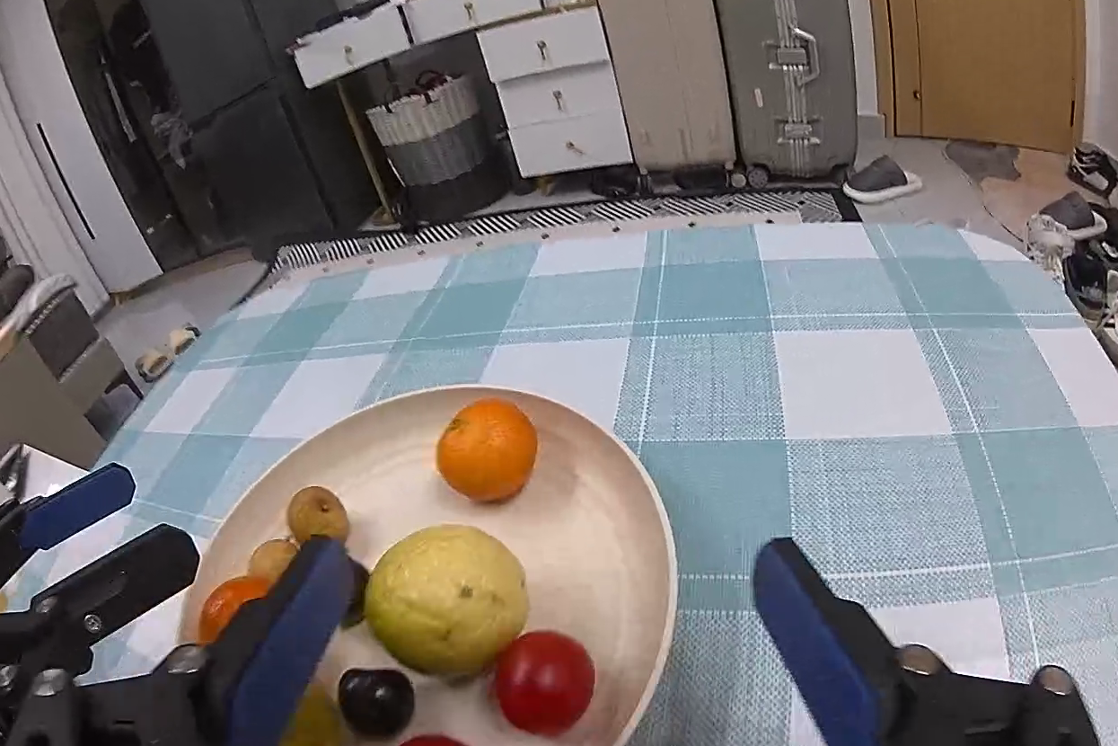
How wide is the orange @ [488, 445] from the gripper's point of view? 36 mm
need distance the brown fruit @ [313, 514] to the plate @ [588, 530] 111 mm
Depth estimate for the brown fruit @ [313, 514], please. 207 mm
